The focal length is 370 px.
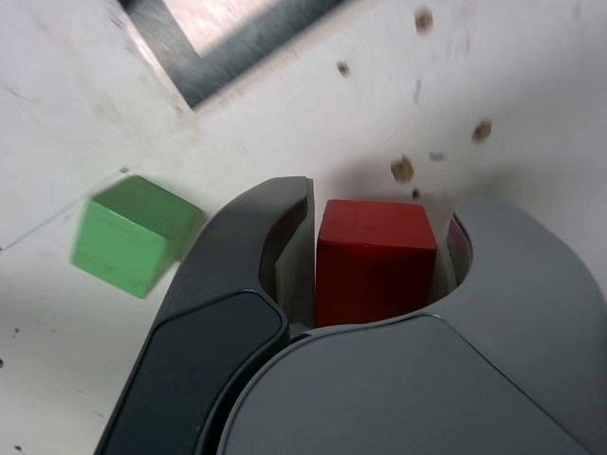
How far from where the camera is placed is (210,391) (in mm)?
61

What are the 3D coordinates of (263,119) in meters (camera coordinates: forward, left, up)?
(0.179, 0.018, 0.052)

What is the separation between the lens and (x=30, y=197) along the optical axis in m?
0.215

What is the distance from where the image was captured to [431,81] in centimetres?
16.3

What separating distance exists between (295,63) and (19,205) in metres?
0.183

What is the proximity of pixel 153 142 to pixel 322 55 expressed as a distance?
0.096 metres

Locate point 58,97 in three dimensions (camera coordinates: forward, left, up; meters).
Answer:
(0.188, 0.124, 0.067)

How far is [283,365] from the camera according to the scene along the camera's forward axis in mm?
61

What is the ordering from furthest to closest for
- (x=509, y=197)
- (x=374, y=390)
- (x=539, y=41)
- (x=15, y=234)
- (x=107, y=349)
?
1. (x=107, y=349)
2. (x=15, y=234)
3. (x=509, y=197)
4. (x=539, y=41)
5. (x=374, y=390)

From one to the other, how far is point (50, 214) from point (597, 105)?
28.6 cm

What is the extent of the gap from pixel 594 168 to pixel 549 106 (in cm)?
3.7

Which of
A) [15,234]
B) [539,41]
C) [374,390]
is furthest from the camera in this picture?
[15,234]

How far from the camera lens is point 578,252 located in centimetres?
18.6

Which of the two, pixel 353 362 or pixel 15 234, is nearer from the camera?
pixel 353 362

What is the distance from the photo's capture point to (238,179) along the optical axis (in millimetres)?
194

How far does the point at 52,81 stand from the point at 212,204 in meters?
0.100

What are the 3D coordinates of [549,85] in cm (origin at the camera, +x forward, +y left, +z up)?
(15.7, -10.7, 6.1)

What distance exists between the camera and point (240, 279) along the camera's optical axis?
0.265 ft

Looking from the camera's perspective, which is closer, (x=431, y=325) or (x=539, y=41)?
(x=431, y=325)

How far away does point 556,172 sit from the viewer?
0.562ft

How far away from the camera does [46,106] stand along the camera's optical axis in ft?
0.627

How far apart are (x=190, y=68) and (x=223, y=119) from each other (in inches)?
1.08
